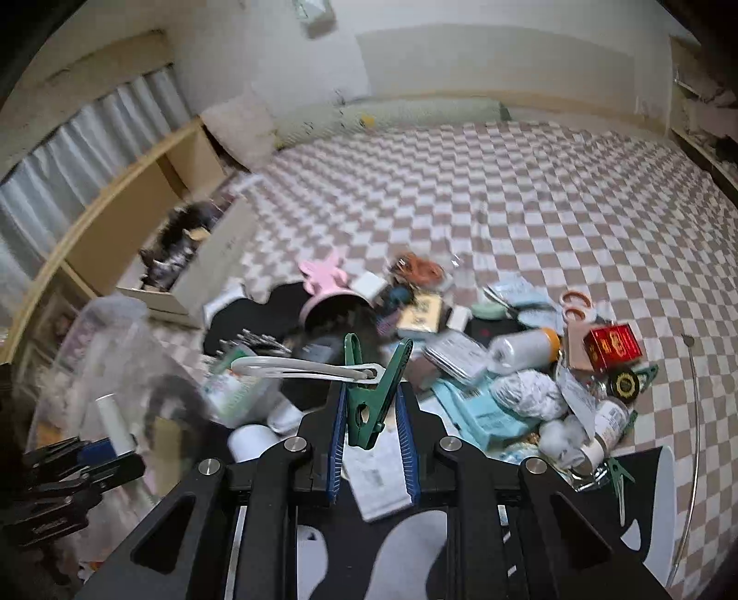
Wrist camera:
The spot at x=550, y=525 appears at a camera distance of 4 centimetres.
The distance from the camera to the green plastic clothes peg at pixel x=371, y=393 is 11 centimetres.
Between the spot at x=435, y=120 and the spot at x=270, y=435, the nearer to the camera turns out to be the spot at x=270, y=435.
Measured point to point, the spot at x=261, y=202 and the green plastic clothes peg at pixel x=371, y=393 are 81 centimetres apart.
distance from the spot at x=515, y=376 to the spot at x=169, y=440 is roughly 44 centimetres
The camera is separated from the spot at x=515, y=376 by 26 centimetres.
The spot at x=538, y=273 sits 40 centimetres from the camera.
